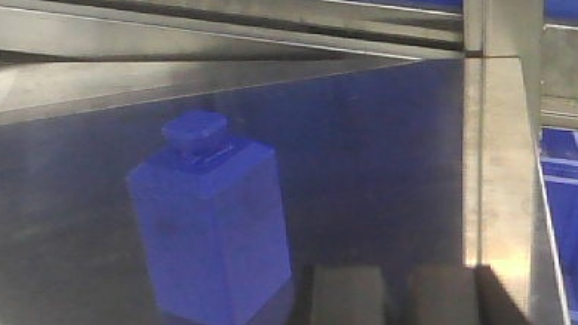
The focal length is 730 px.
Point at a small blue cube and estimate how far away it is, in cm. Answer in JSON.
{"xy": [206, 196], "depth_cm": 29.3}
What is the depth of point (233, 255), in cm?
30.5
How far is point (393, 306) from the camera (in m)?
0.101
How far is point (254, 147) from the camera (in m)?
0.317
